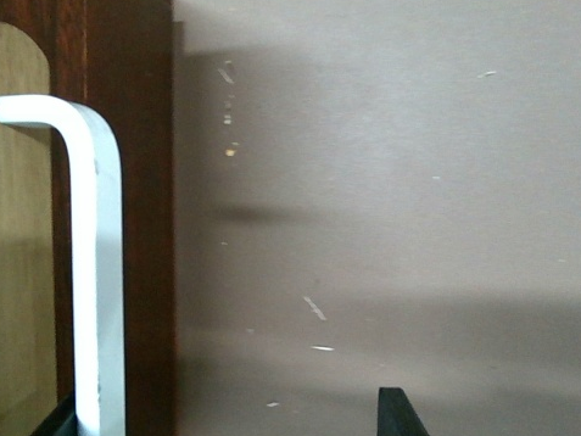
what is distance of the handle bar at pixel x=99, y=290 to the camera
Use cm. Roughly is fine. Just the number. 12
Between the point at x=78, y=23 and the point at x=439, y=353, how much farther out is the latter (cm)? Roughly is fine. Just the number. 8
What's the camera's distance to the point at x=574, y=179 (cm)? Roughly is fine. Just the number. 23
